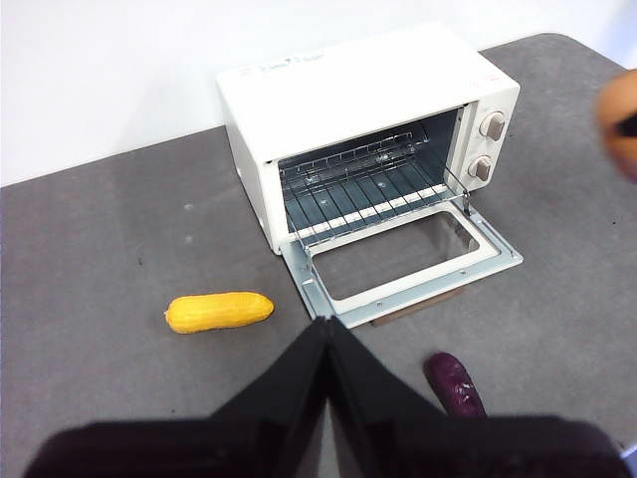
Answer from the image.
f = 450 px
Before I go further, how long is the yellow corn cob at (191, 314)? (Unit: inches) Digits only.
5.3

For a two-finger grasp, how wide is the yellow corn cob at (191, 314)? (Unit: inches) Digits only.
1.7

